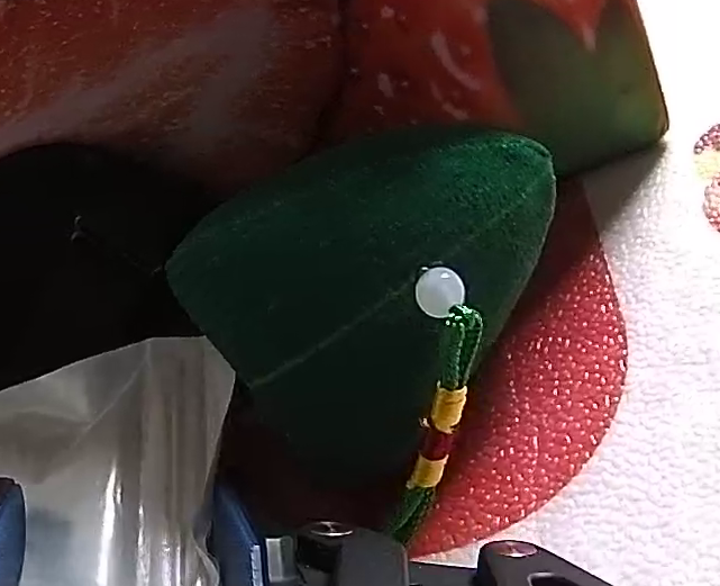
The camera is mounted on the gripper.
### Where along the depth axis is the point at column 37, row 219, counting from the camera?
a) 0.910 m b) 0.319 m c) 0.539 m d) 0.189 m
d

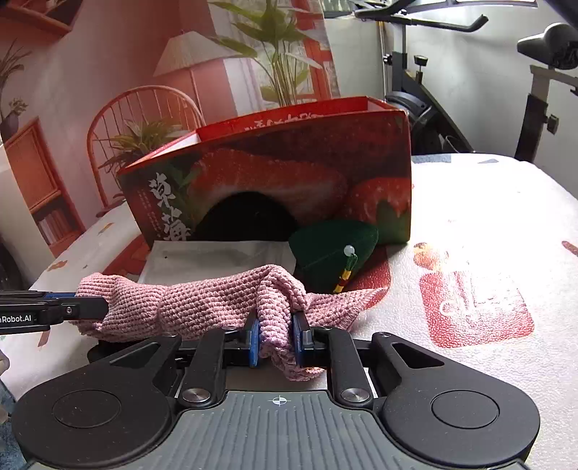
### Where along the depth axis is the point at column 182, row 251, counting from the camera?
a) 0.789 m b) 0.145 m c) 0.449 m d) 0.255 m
d

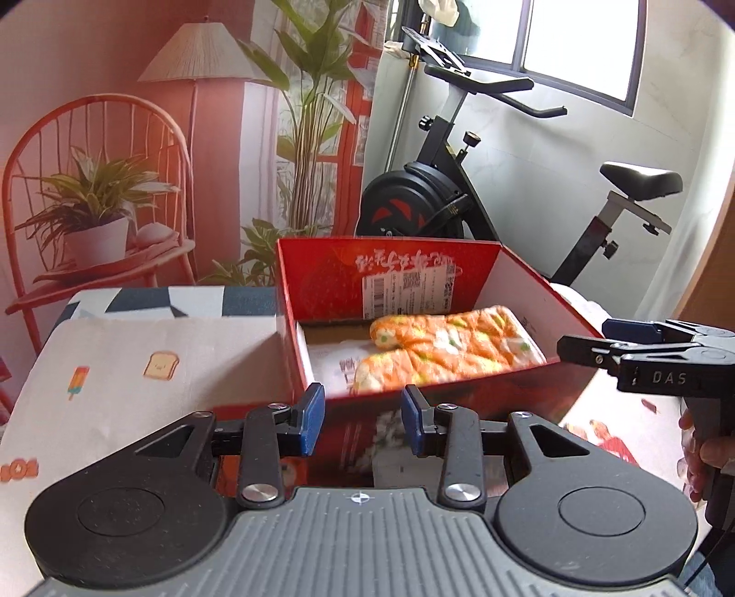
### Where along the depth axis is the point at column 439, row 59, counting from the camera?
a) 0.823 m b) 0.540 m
a

